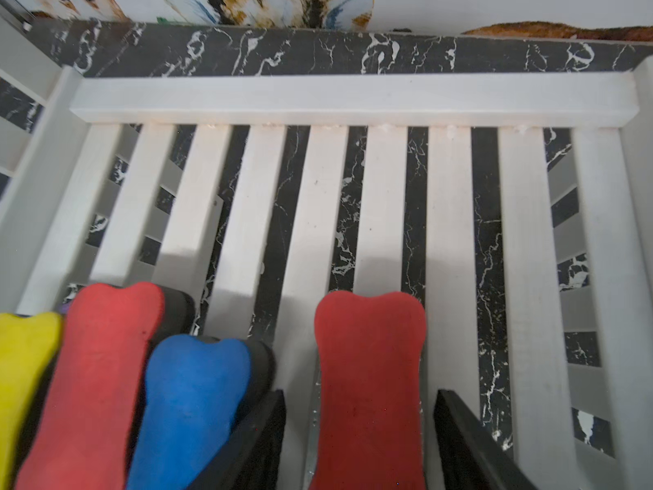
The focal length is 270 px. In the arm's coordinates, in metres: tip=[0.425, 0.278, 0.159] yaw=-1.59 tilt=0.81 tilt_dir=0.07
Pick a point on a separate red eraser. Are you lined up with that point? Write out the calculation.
Separate red eraser: at (382, 412)
Going straight down, the gripper lands at: (362, 404)
Offset right in the picture ≈ 0.007 m
Offset up in the picture ≈ 0.000 m
Picture right, in the arm's axes = (cos(yaw), sin(yaw)) = (cos(-1.59), sin(-1.59)) = (-0.019, -1.000)
Picture up, in the arm's axes = (-sin(yaw), cos(yaw)) = (1.000, -0.019)
Move = offset right × picture right + offset up × picture up = 0.007 × (-0.019, -1.000) + 0.000 × (1.000, -0.019) = (0.000, -0.007) m
Goal = tip + move = (0.425, 0.278) + (0.000, -0.007) = (0.425, 0.271) m
Distance to move = √(0.000² + (-0.007)²) = 0.007 m
Lined up (within 0.02 m)? 0.007 < 0.02, so yes
